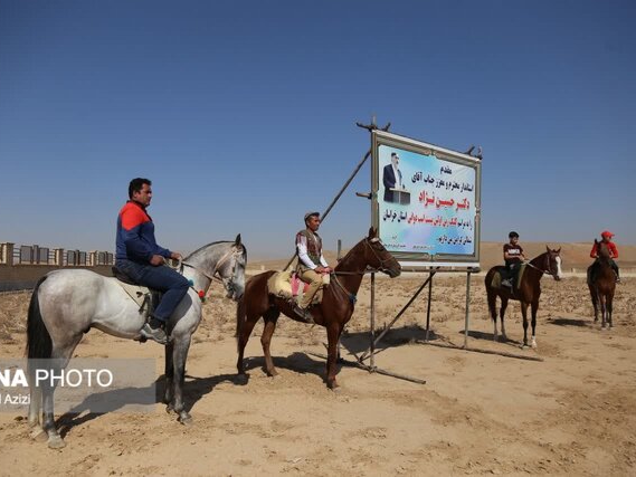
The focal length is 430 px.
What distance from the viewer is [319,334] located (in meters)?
14.0

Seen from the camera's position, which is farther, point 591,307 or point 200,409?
point 591,307

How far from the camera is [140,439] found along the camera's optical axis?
5.41m

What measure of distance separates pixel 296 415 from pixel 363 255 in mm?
3558

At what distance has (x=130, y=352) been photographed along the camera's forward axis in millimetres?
10749

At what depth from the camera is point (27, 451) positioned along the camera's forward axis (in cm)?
496

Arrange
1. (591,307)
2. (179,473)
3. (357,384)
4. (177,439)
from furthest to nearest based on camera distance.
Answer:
(591,307), (357,384), (177,439), (179,473)

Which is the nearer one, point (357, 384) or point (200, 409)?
point (200, 409)

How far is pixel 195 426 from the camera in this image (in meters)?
5.90

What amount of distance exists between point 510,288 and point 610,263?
195 inches

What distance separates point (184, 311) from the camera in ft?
20.4

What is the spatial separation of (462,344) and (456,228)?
347 cm

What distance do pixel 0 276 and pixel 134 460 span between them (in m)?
26.7

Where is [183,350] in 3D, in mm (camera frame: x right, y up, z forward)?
(-1988, -1657, 6282)

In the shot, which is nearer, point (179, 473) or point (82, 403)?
point (179, 473)

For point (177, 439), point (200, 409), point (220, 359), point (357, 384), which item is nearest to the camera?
point (177, 439)

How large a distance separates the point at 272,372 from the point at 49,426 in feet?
14.0

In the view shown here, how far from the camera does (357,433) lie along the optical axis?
5.83 m

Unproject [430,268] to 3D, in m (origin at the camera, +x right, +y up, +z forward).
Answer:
(2.88, -0.78, 11.05)

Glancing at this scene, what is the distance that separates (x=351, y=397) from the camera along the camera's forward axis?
755 centimetres

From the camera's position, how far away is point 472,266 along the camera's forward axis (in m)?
12.2

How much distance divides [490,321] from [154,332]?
14.4 m

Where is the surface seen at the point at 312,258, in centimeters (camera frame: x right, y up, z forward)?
(-11, -40, 845)
